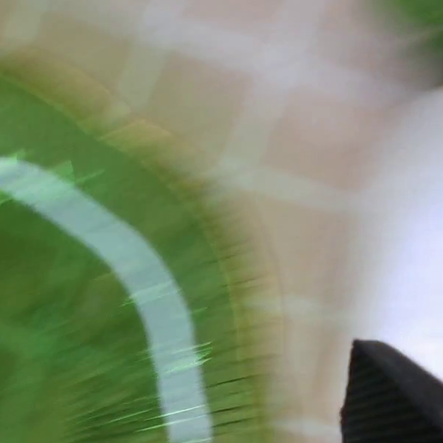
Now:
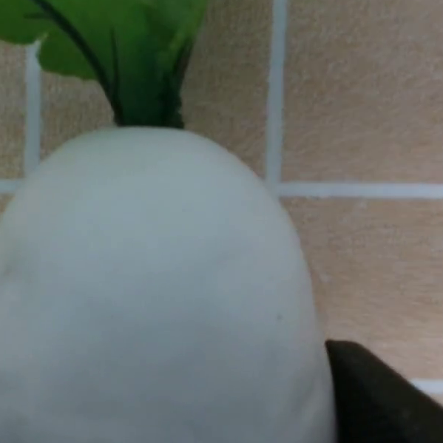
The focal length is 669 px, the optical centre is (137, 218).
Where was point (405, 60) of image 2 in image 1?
out of view
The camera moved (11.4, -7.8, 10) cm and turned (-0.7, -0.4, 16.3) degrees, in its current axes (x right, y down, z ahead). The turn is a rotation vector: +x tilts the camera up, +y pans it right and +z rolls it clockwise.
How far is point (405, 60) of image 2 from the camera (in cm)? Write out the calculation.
In image 1: out of view, so can't triangulate
Estimated depth: about 15.3 cm
